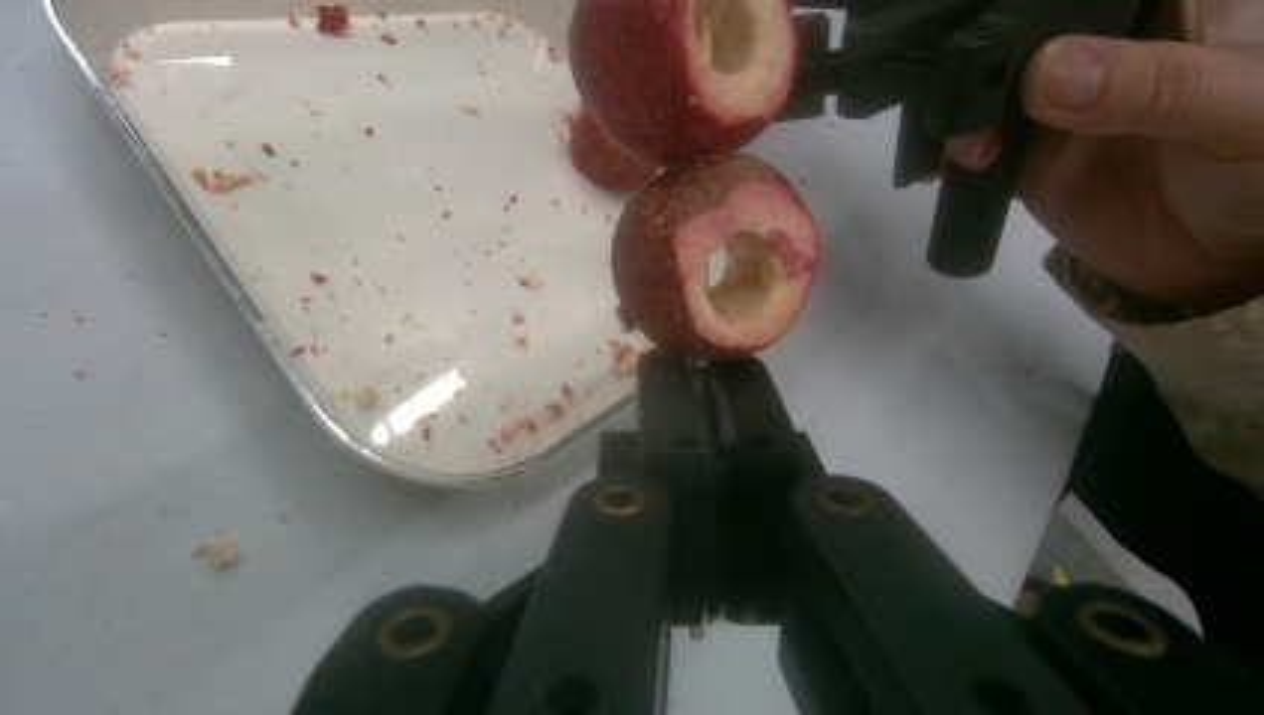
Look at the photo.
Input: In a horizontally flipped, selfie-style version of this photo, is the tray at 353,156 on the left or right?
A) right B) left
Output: A
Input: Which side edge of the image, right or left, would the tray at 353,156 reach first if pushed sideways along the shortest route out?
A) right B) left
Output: B
